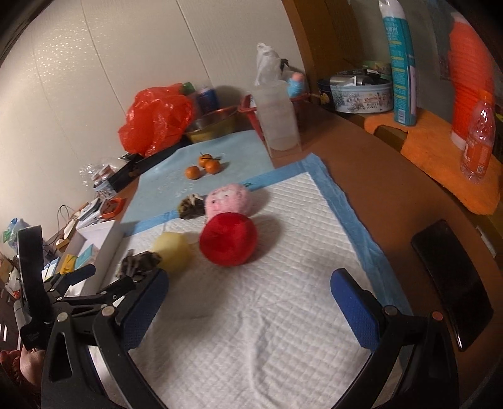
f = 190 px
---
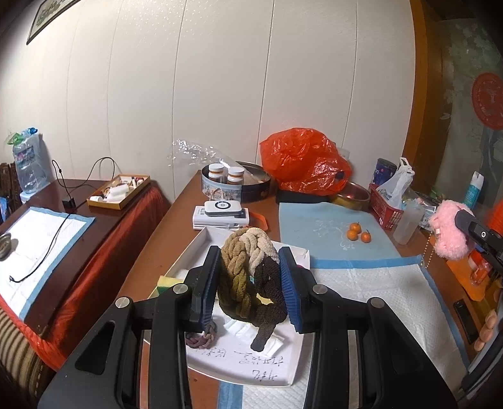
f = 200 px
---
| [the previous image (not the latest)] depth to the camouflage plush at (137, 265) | 205 mm. |
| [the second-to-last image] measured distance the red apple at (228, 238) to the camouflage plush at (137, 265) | 121 mm. |
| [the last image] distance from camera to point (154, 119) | 769 mm. |
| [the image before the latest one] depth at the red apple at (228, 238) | 215 mm. |
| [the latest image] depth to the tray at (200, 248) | 443 mm. |
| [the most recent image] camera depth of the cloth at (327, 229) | 575 mm. |
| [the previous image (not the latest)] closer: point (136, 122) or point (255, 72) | Point (136, 122). |
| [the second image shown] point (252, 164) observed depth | 849 mm. |
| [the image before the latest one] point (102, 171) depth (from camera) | 537 mm. |
